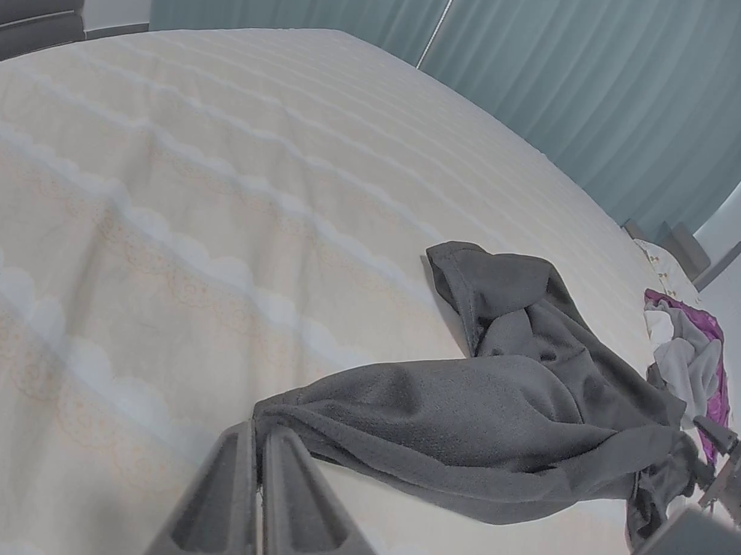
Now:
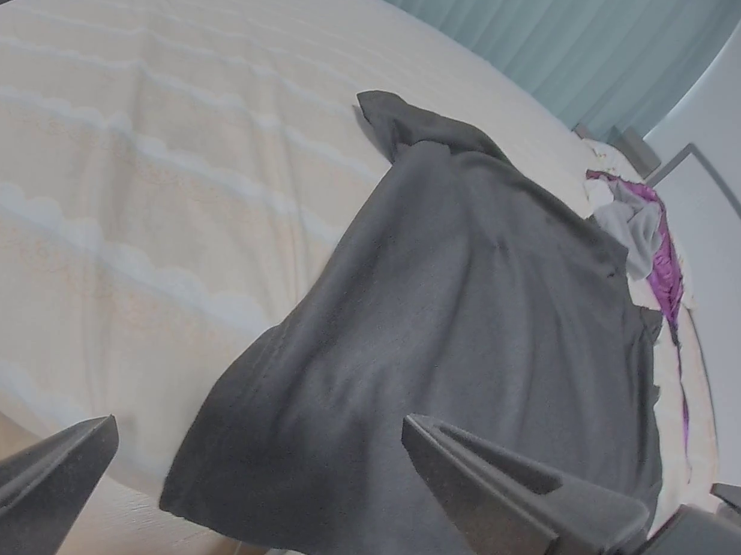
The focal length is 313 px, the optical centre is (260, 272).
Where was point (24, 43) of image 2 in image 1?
[1, 127]
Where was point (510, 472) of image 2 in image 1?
on the gripper
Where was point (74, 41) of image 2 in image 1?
[57, 132]
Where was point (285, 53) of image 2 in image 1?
[329, 166]
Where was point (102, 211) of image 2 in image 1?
[2, 485]
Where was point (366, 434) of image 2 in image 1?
out of view
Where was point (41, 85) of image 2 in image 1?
out of view
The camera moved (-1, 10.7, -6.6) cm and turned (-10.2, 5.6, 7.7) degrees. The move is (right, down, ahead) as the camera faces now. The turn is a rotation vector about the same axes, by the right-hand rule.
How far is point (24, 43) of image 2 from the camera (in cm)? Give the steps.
Same point in image 1: (1, 127)
Lens distortion: too large to triangulate
Depth ~ 21.7 cm
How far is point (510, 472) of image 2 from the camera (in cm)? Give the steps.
Same point in image 1: it moves with the camera, so can't triangulate
Depth ~ 5.0 cm
